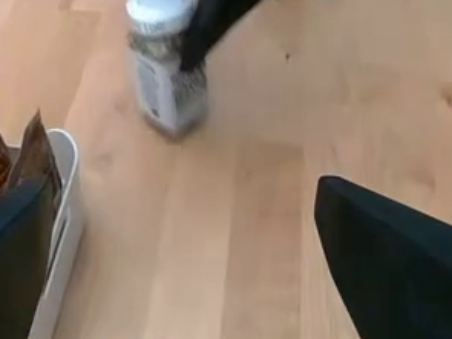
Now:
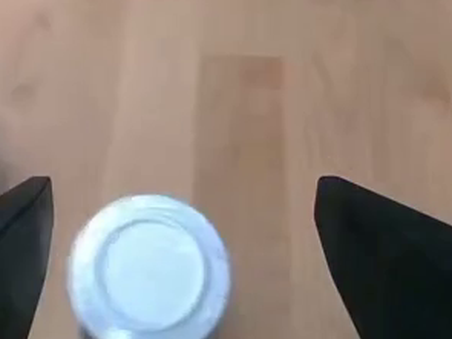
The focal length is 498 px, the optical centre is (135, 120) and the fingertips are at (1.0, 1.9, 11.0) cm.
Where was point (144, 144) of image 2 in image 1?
[193, 209]
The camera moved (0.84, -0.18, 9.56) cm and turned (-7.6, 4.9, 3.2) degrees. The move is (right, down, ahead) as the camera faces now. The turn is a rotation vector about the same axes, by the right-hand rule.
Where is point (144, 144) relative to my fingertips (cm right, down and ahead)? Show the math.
Same point in image 1: (193, 209)
Lens distortion: small
Without the rotation = (193, 209) rotated by (7.6, -4.9, -3.2) degrees = (153, 140)
Parallax in x = 153 - 144 = 9 px, too small to triangulate
Estimated depth ≈ 26.9 cm
Right of the camera = (x - centre x) × depth / focal length = (144 - 135) × 26.9 / 498 = 0.5 cm
Down from the camera = (y - centre y) × depth / focal length = (144 - 120) × 26.9 / 498 = 1.3 cm
Offset = (right, down, depth) - fingertips = (0.5, 1.3, 26.9) - (1.0, 1.9, 11.0) = (-0.5, -0.6, 15.9) cm
Between the fingers? no
